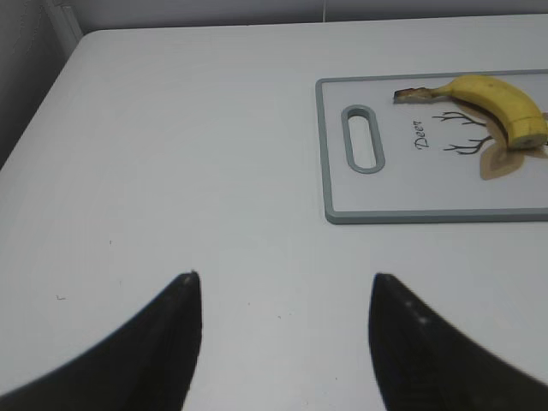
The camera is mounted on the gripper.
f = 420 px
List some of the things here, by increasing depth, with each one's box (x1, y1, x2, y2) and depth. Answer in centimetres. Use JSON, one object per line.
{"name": "yellow banana", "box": [394, 74, 548, 149], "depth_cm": 43.0}
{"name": "gray cutting board", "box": [316, 70, 548, 223], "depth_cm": 44.2}

